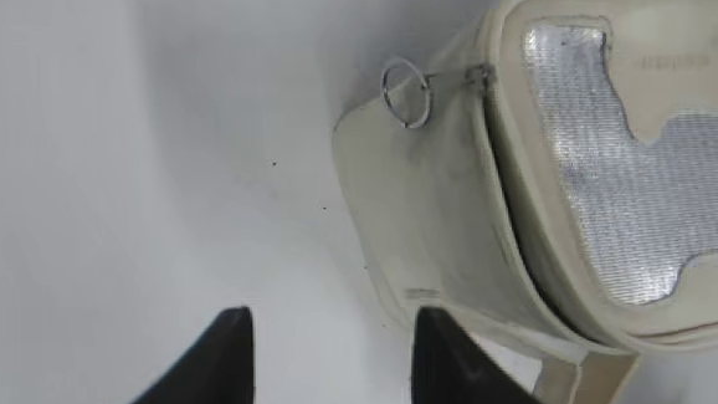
**Should the end effector go left or right so it's aligned with the bag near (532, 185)? Tell me briefly.**
right

**Going 4 cm along the direction the fingers point: short of the bag still? Answer yes or no.**
Yes

